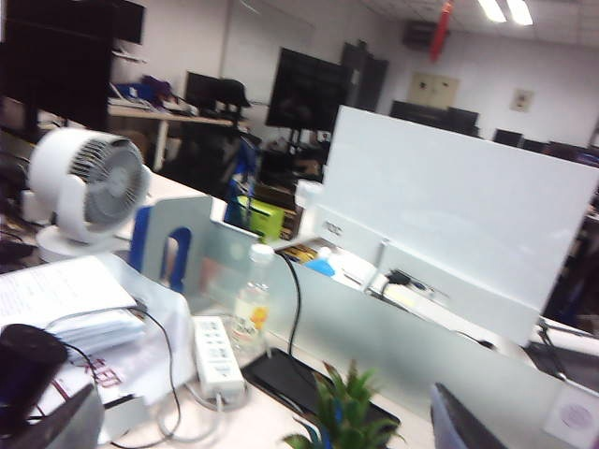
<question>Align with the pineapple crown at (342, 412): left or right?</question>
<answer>right</answer>
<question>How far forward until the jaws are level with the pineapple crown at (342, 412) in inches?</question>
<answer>5.1</answer>
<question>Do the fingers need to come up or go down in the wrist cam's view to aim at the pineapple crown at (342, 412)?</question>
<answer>down</answer>
